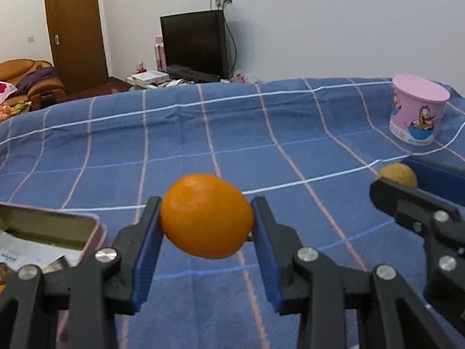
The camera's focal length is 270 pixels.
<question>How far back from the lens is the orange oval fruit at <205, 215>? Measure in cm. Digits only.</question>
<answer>9.5</answer>
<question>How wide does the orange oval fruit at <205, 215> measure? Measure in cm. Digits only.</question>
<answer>3.7</answer>
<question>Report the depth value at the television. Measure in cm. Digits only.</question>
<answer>175.3</answer>
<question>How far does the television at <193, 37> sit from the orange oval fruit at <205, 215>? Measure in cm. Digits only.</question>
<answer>180.5</answer>
